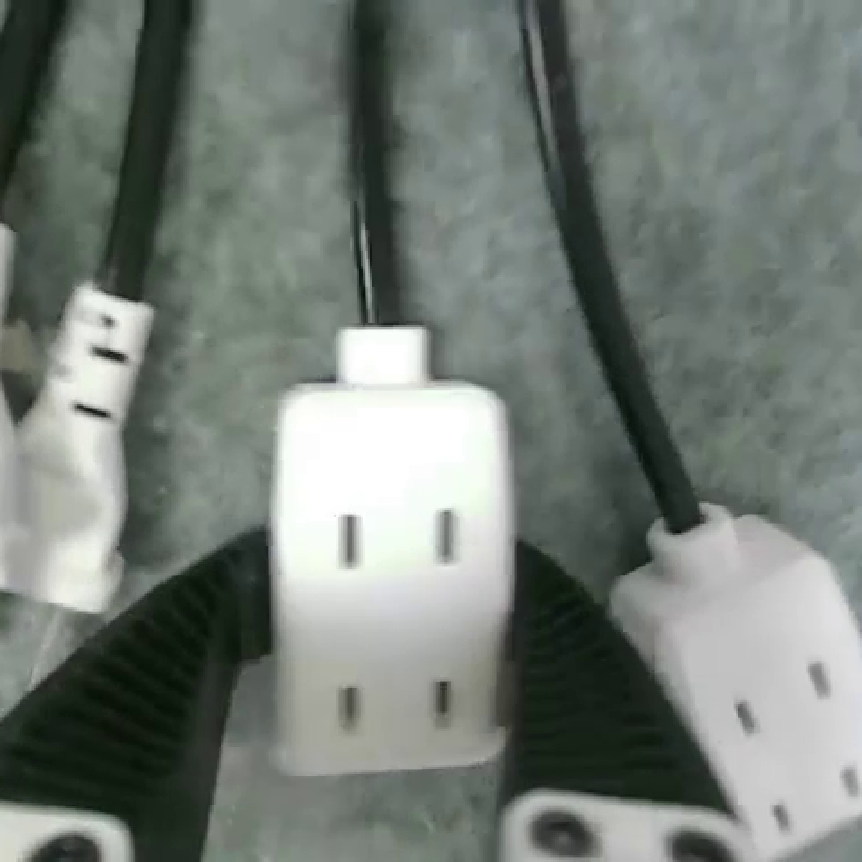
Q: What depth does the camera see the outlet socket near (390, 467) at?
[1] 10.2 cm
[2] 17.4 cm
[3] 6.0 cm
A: [1]
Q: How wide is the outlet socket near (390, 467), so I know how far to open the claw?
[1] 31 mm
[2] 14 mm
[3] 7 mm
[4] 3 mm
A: [1]
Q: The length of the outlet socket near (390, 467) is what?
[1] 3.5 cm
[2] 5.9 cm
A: [2]
